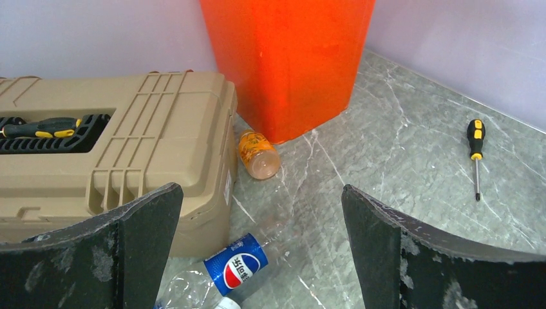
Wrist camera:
Question: Provide the 3D position vector of the bottle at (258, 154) in the camera's frame, axes x right, y up, z backward, in mm.
Answer: [-24, 4, -488]

